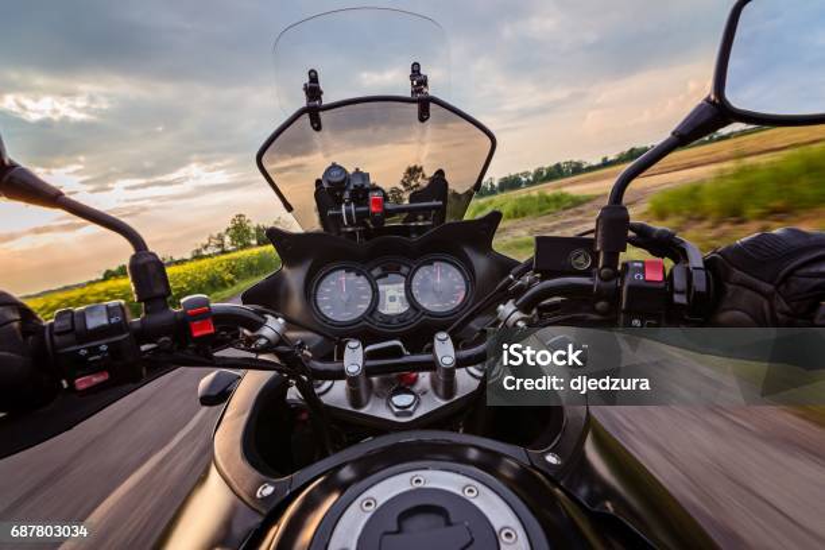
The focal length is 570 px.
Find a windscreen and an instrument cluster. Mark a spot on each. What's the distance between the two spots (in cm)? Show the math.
Windscreen: at (378, 154), depth ≈ 91.4 cm
Instrument cluster: at (390, 291), depth ≈ 89.5 cm
Gap across the image ≈ 22.2 cm
Depth gap = 91.4 − 89.5 = 1.9 cm
Distance = √(gap across the image² + depth gap²) = √(22.2² + 1.9²) = 22.3 cm
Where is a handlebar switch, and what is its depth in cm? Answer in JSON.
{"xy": [95, 345], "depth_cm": 45.8}
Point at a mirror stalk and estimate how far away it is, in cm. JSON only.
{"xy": [615, 205], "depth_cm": 48.7}
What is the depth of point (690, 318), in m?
0.504
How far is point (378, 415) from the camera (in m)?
0.577
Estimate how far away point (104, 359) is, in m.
0.461
